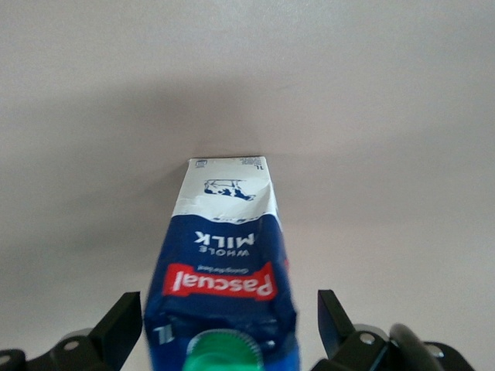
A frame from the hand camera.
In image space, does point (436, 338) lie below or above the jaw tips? below
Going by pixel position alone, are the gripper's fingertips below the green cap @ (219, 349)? no
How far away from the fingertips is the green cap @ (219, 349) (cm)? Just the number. 4.3
